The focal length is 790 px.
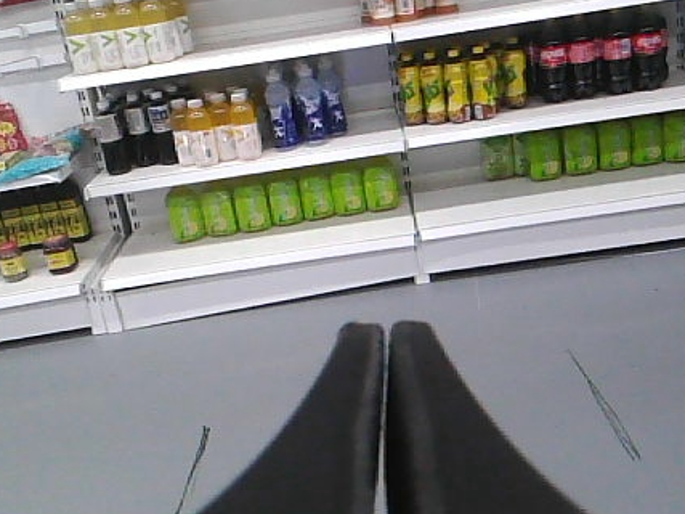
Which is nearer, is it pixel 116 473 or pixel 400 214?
pixel 116 473

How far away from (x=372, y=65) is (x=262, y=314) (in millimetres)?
830

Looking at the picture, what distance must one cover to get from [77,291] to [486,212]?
116.6cm

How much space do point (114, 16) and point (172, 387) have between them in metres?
0.965

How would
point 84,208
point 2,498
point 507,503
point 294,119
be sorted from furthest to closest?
point 84,208 → point 294,119 → point 2,498 → point 507,503

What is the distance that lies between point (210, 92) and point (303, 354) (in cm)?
78.8

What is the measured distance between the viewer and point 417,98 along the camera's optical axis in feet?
7.326

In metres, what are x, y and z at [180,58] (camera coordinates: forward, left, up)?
(2.150, 0.441, 0.539)

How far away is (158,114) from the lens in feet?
7.350

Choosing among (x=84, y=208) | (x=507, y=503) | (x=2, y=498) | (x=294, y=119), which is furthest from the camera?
(x=84, y=208)

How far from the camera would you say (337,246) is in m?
2.236

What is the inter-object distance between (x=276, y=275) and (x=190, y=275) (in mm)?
239

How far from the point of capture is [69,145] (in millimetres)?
2318

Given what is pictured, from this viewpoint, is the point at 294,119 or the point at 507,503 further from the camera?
the point at 294,119

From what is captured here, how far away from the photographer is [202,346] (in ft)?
7.143

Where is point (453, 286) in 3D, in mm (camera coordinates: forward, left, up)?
(2242, -311, -84)

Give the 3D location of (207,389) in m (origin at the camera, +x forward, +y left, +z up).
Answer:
(1.976, 0.323, -0.315)

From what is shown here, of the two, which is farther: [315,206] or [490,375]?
[315,206]

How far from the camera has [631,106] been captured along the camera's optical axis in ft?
7.036

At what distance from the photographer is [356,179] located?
2.360 metres

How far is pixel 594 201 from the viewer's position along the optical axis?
87.21 inches

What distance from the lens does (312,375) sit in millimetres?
1957

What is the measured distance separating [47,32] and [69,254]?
65.9 cm
